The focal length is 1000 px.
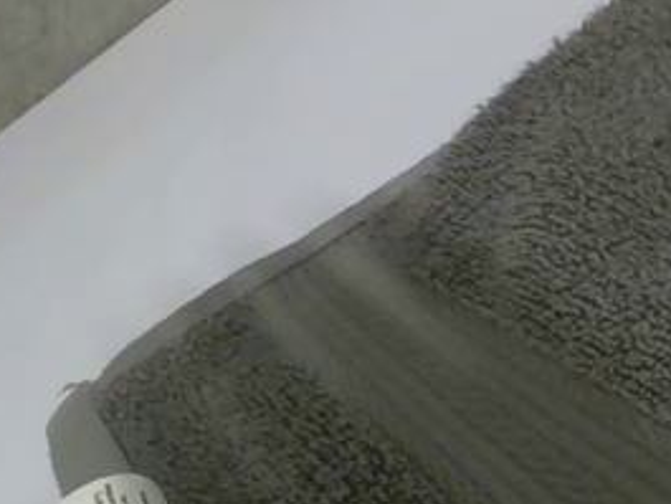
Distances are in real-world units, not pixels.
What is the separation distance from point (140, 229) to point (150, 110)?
0.113 metres

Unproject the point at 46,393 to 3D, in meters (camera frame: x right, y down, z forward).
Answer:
(-0.097, 0.047, 0.340)

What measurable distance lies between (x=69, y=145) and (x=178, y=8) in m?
0.134

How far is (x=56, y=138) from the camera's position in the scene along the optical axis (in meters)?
0.540

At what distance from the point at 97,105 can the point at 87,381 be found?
0.824ft

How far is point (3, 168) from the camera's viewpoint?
1.805 ft

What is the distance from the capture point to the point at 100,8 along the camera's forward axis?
24.12 inches

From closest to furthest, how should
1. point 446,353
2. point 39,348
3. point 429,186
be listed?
point 446,353
point 429,186
point 39,348

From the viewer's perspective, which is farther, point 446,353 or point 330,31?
point 330,31

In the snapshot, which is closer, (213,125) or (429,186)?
(429,186)

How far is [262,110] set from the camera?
0.414m

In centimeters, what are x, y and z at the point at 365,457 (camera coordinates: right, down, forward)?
(0.7, 4.7, 23.7)

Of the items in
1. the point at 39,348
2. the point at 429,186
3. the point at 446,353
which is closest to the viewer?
the point at 446,353

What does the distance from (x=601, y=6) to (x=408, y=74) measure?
0.248ft

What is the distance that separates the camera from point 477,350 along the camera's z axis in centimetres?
24.1

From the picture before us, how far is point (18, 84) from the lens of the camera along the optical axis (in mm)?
608

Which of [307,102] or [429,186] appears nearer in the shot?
[429,186]

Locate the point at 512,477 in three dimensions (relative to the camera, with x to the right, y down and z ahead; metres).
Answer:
(0.037, 0.046, 0.211)

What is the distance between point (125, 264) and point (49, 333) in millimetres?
37

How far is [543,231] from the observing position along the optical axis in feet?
0.849

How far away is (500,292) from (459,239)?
2.9 centimetres

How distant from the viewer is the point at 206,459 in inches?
10.49

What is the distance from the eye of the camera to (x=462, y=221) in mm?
281
